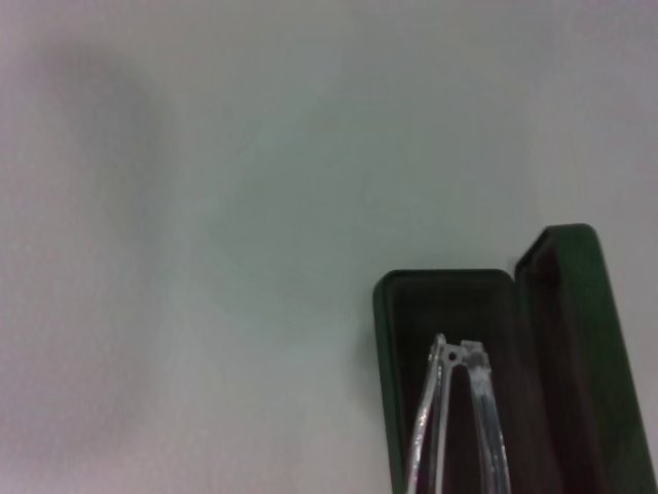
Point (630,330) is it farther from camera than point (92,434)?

Yes.

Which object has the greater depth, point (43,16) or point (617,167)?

Point (617,167).

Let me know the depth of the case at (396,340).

Approx. 9.9 inches.

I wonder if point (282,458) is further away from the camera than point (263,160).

No.

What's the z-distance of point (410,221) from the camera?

Approx. 11.2 inches.

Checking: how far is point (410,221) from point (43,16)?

Approx. 7.1 inches.

